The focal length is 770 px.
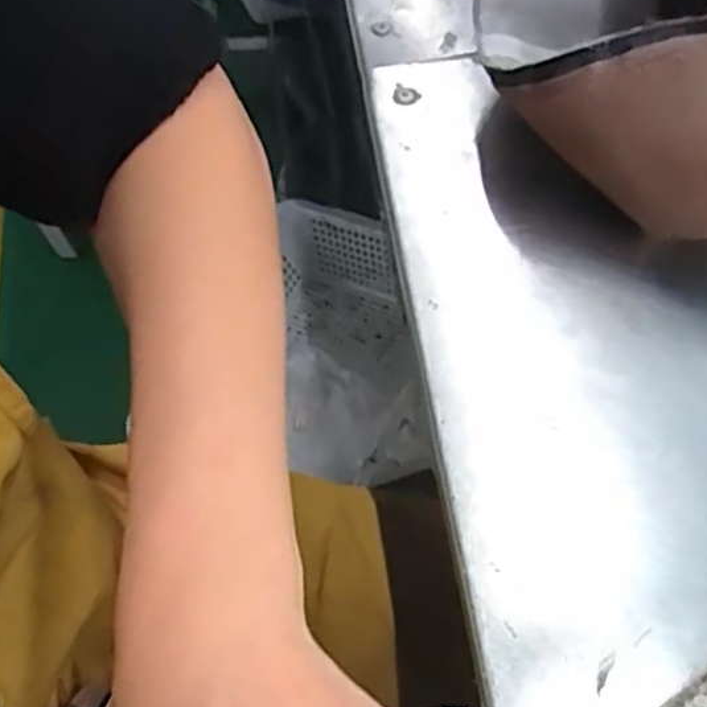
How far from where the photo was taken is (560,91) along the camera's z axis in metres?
0.299

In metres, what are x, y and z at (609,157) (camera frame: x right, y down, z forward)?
(0.103, -0.076, 0.301)

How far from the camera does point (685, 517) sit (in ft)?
2.083

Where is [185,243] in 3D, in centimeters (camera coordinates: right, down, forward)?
(-5.3, -3.5, 27.1)

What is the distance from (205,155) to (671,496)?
0.531 meters

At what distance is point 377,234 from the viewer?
41.17 inches

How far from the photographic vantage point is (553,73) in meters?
0.304

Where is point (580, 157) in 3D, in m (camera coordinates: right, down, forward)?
(0.097, -0.080, 0.317)

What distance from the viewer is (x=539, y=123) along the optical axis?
32.6 centimetres

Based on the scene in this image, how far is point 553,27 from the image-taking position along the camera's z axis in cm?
35.7

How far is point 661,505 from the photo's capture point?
65.4 cm

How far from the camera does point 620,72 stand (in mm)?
287

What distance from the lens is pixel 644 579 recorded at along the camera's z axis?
2.148 ft
